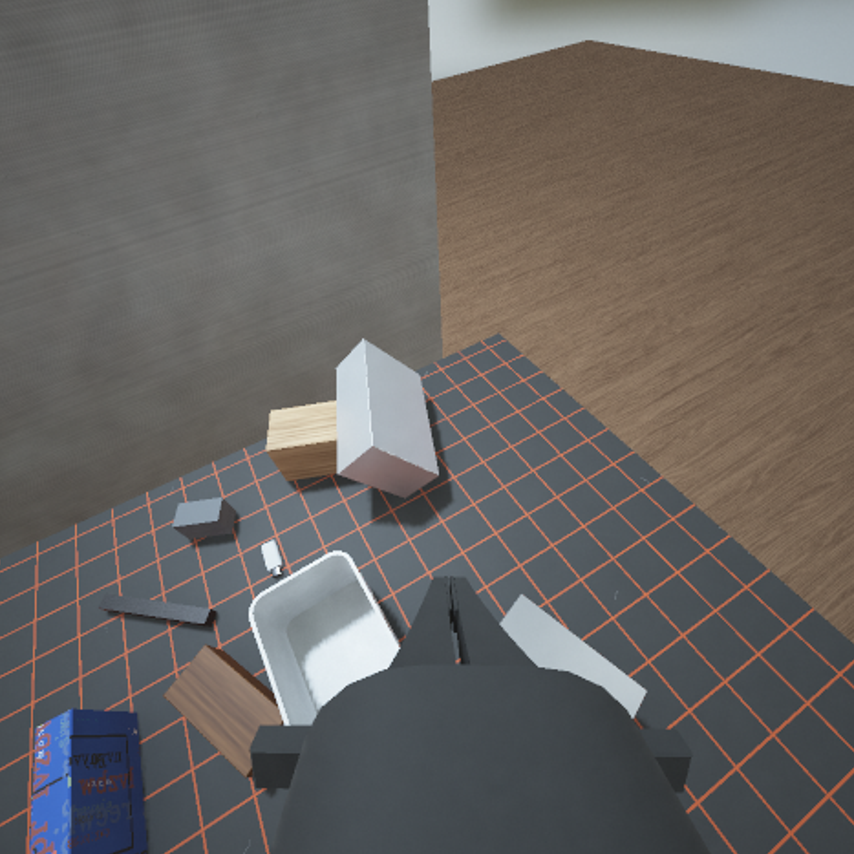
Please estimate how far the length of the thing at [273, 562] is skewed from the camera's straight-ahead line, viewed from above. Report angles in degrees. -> 23
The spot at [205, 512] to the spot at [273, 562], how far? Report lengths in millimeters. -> 78
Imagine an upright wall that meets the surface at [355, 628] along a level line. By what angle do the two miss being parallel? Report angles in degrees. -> 90
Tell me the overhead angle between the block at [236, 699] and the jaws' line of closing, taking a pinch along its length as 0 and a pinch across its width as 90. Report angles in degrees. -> 31
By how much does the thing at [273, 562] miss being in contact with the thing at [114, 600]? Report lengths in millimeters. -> 49
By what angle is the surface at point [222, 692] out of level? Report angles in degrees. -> 0
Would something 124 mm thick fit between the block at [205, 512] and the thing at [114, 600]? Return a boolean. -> False
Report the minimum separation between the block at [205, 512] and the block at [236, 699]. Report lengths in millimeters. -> 103
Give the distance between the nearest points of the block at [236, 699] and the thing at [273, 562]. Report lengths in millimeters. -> 63
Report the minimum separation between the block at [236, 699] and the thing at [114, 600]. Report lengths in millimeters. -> 24
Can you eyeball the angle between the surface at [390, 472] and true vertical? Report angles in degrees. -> 0
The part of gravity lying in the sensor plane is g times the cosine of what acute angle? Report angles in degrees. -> 50
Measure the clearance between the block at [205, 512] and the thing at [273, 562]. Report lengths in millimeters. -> 37
